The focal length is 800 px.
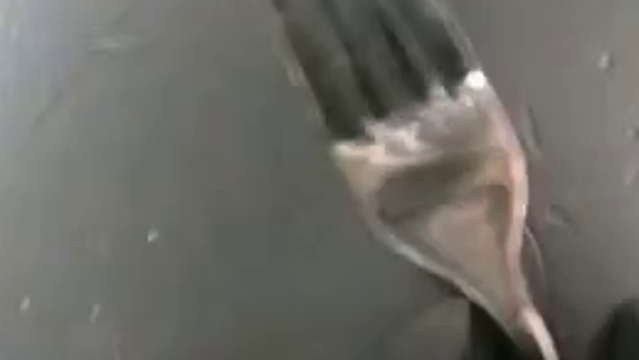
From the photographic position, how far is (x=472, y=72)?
10.3 centimetres

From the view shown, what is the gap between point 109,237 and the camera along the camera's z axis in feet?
0.378

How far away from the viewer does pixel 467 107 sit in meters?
0.102

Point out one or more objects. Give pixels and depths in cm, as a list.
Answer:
- dark grey fork (383, 48): 10.5 cm

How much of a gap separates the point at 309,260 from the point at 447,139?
2.4cm

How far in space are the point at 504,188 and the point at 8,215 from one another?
0.224 feet

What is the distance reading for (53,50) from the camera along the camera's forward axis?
0.396 feet

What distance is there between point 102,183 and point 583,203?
65 mm

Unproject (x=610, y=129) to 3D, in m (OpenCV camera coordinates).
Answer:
(0.038, -0.007, 0.100)

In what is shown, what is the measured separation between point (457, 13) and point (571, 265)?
3.7cm

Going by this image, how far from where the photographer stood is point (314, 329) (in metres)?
0.107

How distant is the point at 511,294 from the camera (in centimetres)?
9.8

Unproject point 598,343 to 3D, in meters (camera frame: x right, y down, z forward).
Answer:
(0.035, 0.021, 0.097)

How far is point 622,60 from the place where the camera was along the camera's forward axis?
101 millimetres

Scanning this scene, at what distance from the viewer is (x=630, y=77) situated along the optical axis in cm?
10.1
